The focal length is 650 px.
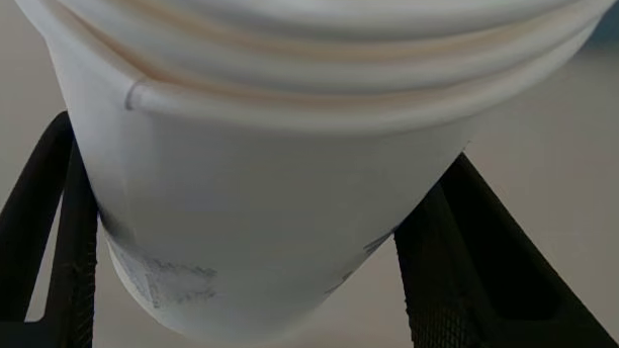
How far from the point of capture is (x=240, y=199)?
0.281 ft

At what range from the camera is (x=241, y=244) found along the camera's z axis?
0.10 meters

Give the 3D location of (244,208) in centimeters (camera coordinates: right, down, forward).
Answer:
(-0.9, 0.4, 8.8)

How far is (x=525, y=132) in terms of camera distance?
0.962ft

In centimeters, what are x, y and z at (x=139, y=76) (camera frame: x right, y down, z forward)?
(-1.8, -1.1, 6.9)

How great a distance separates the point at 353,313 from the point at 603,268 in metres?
0.10

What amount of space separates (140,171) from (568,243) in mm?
219

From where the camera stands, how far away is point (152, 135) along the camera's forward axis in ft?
0.25

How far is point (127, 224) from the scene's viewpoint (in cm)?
10.3

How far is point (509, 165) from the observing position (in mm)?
283

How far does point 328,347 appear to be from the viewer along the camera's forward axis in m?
0.23

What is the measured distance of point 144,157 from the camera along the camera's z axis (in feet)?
0.27

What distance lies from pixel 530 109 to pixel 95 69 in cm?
25.9

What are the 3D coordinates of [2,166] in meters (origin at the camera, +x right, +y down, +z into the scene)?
(-0.118, -0.003, 0.238)

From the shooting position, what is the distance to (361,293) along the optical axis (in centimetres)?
24.1
